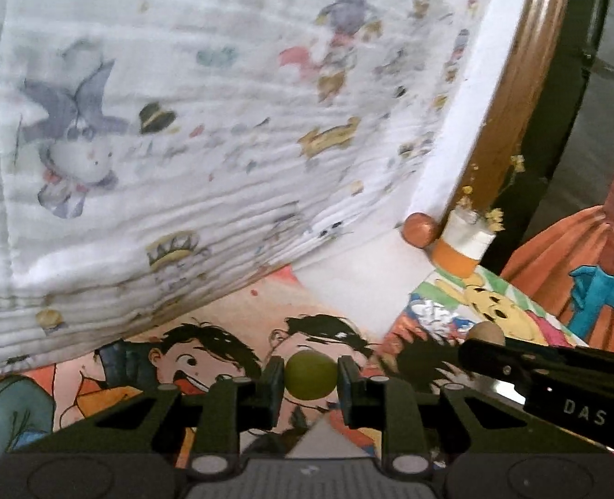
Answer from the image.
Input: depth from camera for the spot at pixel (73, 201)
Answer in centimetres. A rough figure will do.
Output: The camera is 12 centimetres from the spot at pixel (73, 201).
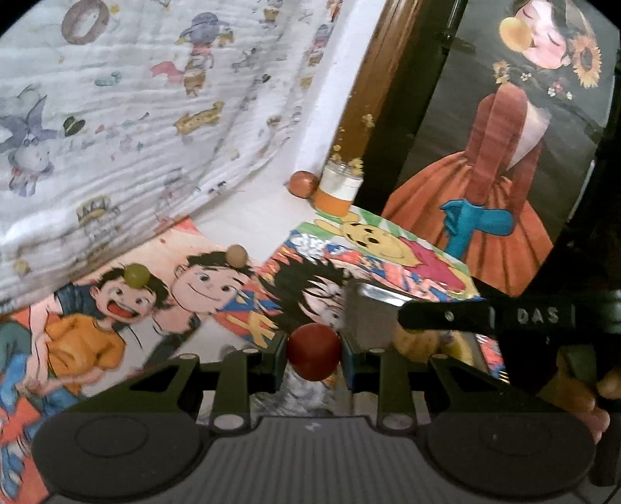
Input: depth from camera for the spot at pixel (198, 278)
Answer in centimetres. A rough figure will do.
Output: The camera is 31 centimetres from the spot at pixel (198, 278).
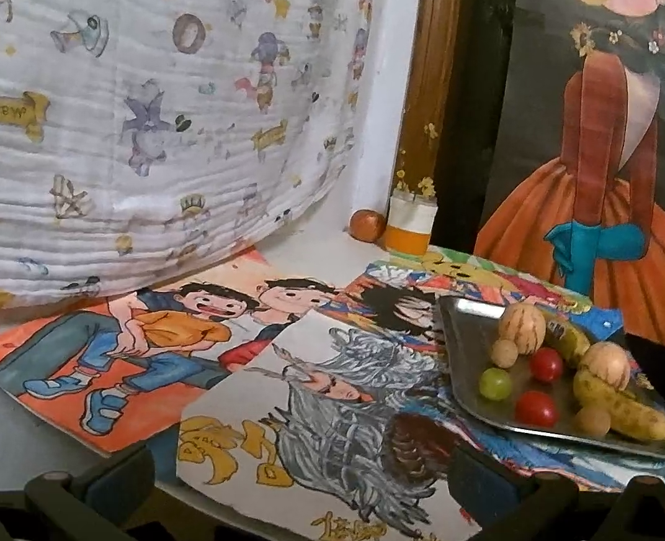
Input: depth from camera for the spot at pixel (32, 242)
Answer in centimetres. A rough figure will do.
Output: The camera is 26 centimetres from the spot at pixel (32, 242).
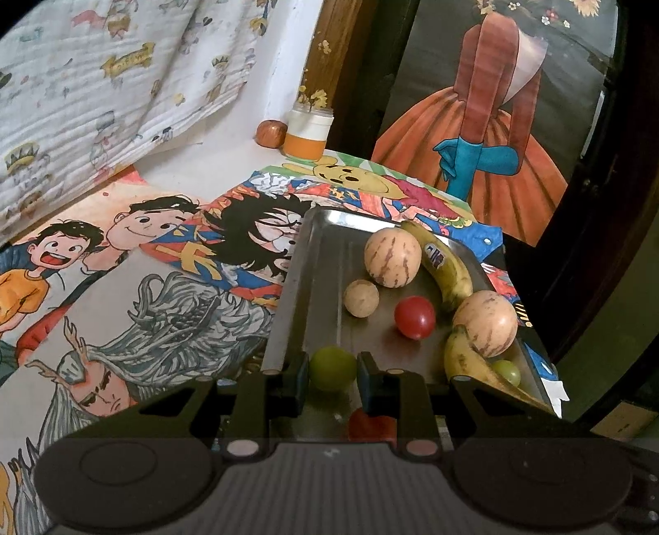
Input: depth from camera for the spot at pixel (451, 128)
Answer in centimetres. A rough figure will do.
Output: The camera is 73 centimetres from the spot at pixel (451, 128).
